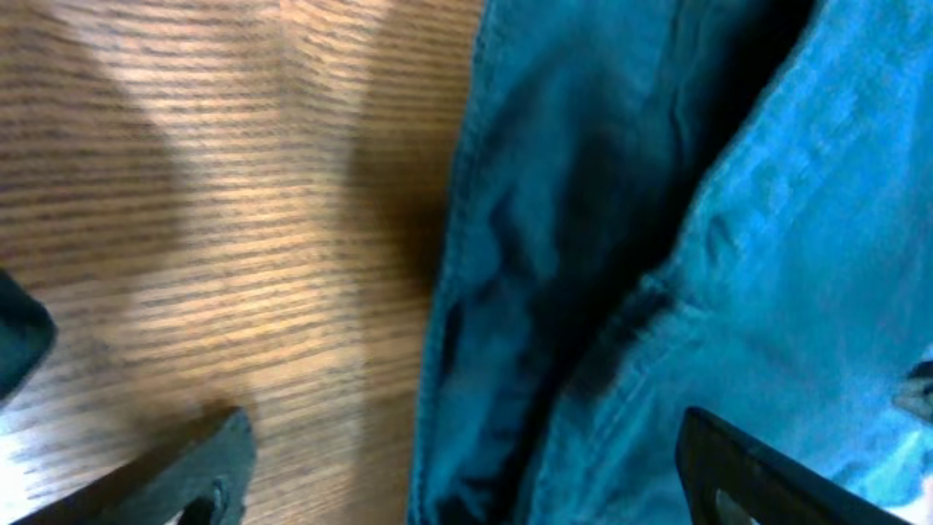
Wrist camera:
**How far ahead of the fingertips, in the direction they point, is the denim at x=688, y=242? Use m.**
around 0.068 m

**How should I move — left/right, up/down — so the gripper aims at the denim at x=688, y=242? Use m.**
right by 0.072 m, up by 0.011 m

